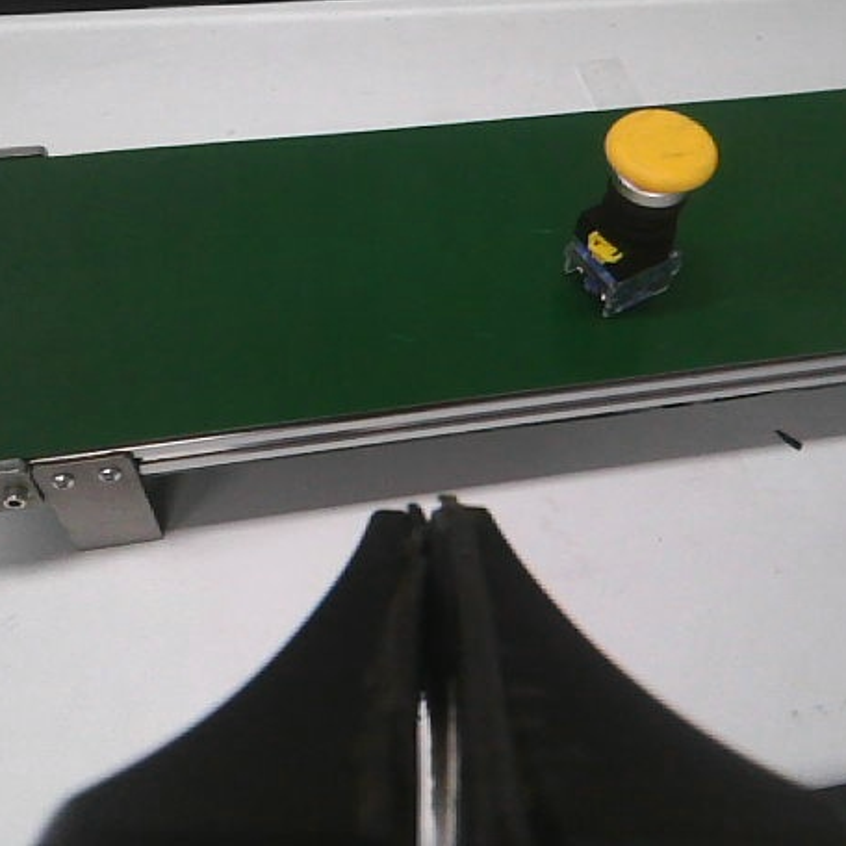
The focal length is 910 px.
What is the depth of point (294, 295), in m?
0.360
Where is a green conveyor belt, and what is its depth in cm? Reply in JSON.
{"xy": [38, 307], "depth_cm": 34.9}
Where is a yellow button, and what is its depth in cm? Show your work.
Pixel: (659, 149)
Endpoints: (605, 151), (717, 151)
Span in pixels = 717 - 605 = 112 px
Physical span ≈ 3.8 cm
Distance = focal length · physical span / span in pixels = 910 · 3.8 / 112 = 30.9 cm
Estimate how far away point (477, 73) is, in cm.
54.8
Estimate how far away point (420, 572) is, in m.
0.102
